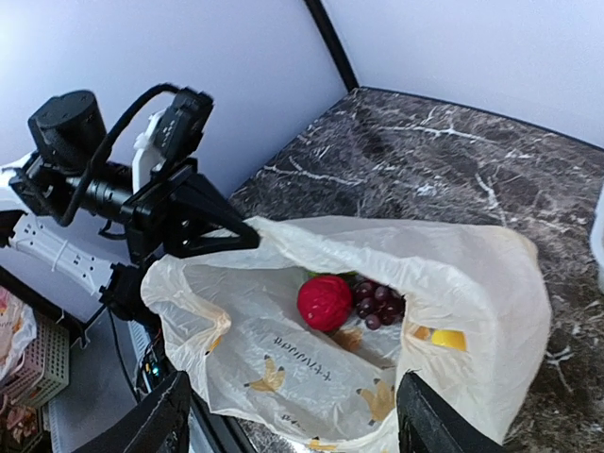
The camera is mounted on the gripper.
Determine whether the spot at 540,204 is positioned at a distance of less than 200 millimeters from the camera. (yes/no) no
Which is nearer to us in this shot, the spot at 100,151 or the spot at 407,190? the spot at 100,151
quick check: the spot at 220,245 or the spot at 254,79 closer to cam? the spot at 220,245
What's the length of the vector from the spot at 220,245 to the spot at 100,151, in millimetres? 135 millimeters
Let me know the depth of the spot at 449,116. In millimetres, please. 590 millimeters
